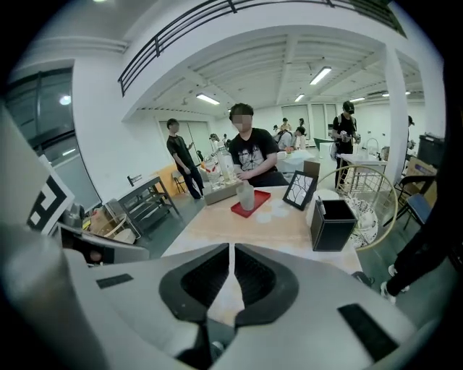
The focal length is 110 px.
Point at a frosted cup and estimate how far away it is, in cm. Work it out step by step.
Location: (244, 191)
Edge pixels: (245, 183), (245, 209)
Size in the image = 209 - 183 = 26 px
Real size: about 11.4 cm
Depth = focal length * real size / size in the image = 110 * 11.4 / 26 = 48.2 cm
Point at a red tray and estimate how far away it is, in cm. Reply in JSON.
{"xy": [261, 196], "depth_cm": 54.7}
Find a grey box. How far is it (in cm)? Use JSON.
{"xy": [328, 235], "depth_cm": 19.2}
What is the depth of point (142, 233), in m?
1.44
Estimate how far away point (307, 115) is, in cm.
442.5
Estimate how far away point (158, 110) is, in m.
2.71
